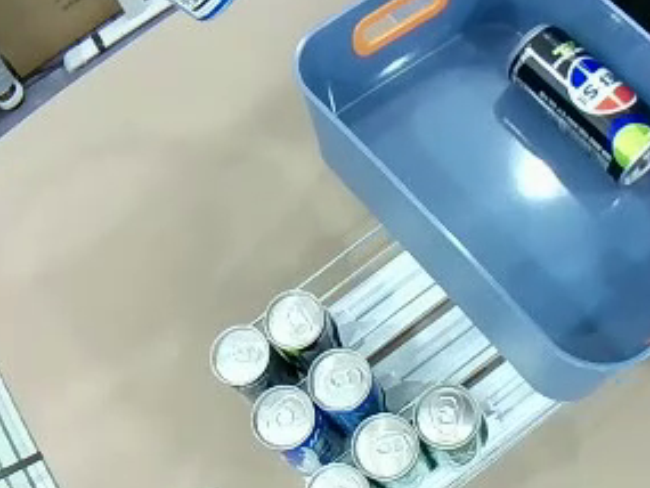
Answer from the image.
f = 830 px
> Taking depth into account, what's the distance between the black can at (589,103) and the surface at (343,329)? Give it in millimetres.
372
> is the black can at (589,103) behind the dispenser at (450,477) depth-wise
Nope.
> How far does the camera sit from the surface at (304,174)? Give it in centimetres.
88.2
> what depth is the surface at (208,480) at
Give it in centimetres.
77.2
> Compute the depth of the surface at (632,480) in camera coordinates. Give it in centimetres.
68.9
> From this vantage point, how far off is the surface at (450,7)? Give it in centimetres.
56.4
